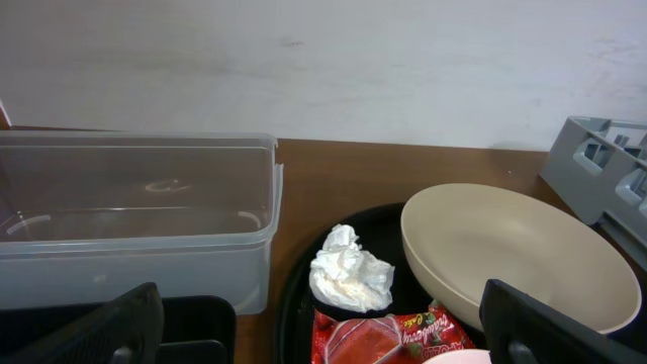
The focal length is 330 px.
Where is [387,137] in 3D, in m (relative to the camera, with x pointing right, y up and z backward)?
(0.117, 0.088, -0.635)

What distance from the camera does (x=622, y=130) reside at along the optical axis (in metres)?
0.50

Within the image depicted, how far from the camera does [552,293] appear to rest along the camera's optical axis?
0.33 meters

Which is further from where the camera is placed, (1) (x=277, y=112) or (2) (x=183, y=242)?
(1) (x=277, y=112)

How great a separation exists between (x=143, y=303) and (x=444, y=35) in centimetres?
59.1

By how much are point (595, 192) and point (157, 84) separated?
2.281 feet

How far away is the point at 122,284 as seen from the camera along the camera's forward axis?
9.17 inches

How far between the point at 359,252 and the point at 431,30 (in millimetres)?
420

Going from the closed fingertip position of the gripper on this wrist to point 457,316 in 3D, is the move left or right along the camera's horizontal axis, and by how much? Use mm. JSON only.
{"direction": "right", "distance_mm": 107}

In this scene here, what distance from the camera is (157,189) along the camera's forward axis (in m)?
0.39

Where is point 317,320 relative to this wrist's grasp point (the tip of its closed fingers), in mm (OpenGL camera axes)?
(-7, -78, -171)

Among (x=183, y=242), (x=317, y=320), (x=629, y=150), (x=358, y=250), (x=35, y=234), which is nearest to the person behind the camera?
(x=183, y=242)

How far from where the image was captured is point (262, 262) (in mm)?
242

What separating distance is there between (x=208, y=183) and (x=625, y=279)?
42.9 cm

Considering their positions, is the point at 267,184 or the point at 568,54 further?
the point at 568,54

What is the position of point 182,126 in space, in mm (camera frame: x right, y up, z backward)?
(-272, 105, -615)

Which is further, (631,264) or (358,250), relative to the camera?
(631,264)

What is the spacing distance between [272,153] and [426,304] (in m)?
0.21

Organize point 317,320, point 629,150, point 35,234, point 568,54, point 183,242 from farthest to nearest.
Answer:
point 568,54, point 629,150, point 35,234, point 317,320, point 183,242

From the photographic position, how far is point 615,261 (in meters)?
0.31

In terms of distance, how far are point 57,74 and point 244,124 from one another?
1.070ft

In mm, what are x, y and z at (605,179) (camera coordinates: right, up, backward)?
(356, 4, -416)

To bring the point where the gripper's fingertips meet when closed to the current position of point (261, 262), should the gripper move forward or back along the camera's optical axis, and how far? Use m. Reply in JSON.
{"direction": "forward", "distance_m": 0.146}

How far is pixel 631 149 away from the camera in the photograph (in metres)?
0.51

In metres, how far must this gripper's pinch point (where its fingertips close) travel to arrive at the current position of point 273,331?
0.19

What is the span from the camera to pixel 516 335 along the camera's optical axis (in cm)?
7.9

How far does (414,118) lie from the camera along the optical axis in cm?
61.7
